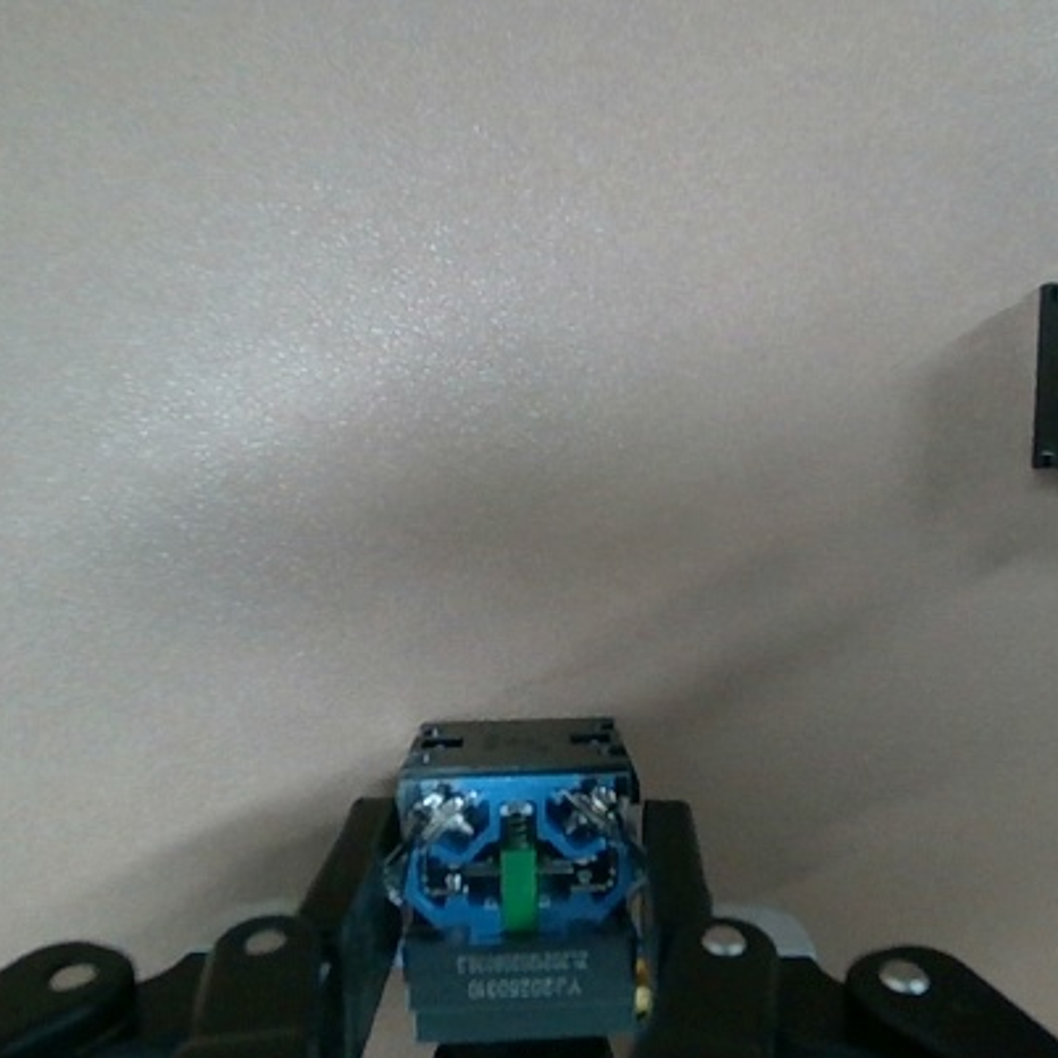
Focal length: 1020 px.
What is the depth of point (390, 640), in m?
0.165
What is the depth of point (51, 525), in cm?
16.0
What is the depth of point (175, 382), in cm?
16.1
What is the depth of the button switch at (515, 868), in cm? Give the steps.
Real size ≈ 4.4 cm
Edge pixels: (508, 721), (524, 1037)
Apparent size = √((524 − 508)² + (1037 − 721)²) = 316 px
Distance = focal length × real size / apparent size = 1020 × 4.4 / 316 = 14.2 cm
